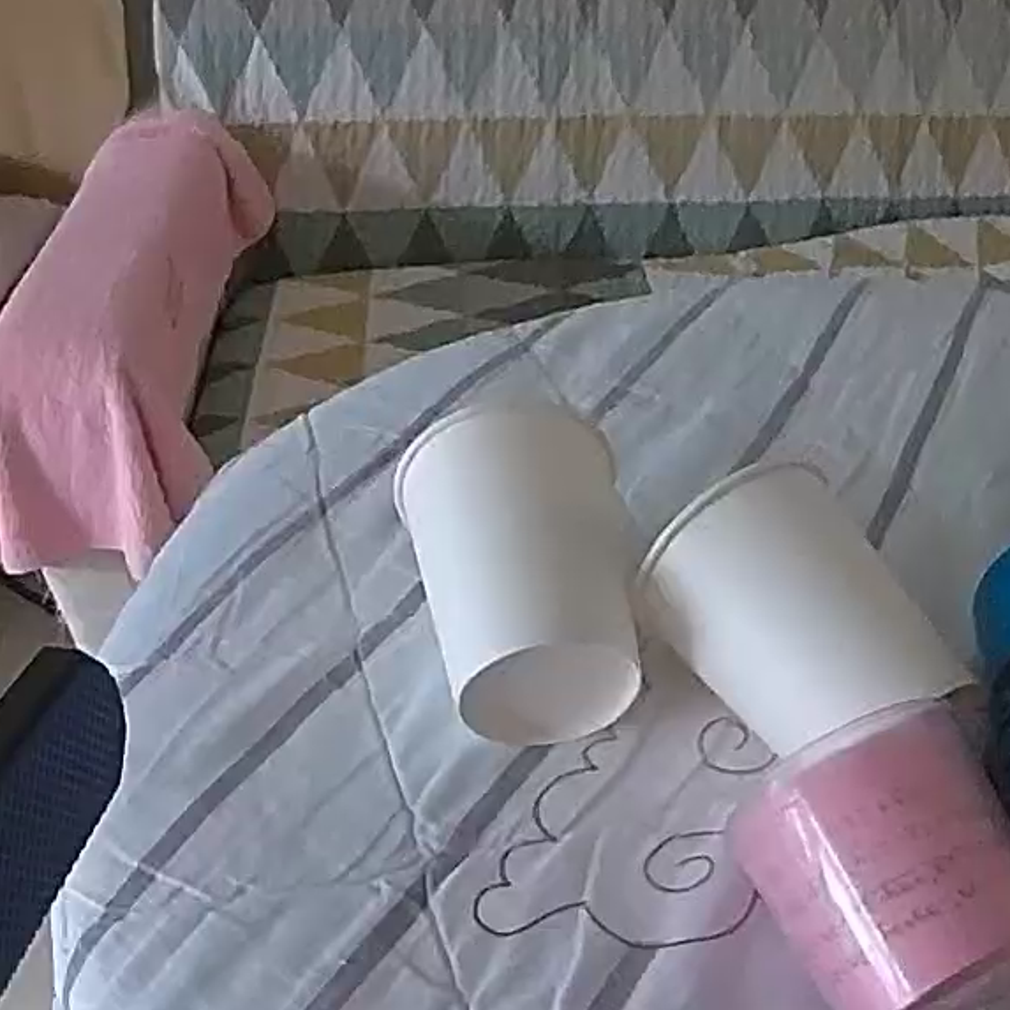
- If both were identical tools, which would look smaller to this wrist camera, the pink cup at column 876, row 848 or the white paper cup at column 505, row 499?
- The white paper cup
- If the image were rotated 180 degrees, which side of the pink cup at column 876, row 848 would the white paper cup at column 505, row 499 be on, right or left?
- Right
- Would `dist(the pink cup at column 876, row 848) > dist(the white paper cup at column 505, row 499)` evaluate to true, with dist measured from the camera?
- No
- Is it wrong to say the white paper cup at column 505, row 499 isn't to the right of the pink cup at column 876, row 848?
- No
